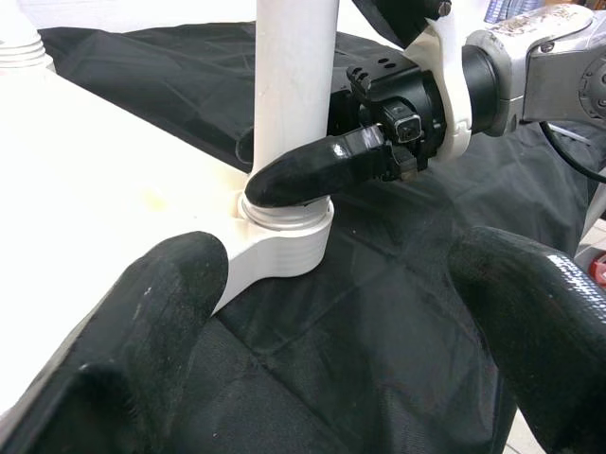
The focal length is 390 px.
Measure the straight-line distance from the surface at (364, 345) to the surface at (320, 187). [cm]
7.8 cm
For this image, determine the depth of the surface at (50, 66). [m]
0.345 m
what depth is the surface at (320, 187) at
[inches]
6.8 in
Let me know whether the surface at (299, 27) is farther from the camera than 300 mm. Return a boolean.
False
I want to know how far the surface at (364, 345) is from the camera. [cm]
18.3 cm
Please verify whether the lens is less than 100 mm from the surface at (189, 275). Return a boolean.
True
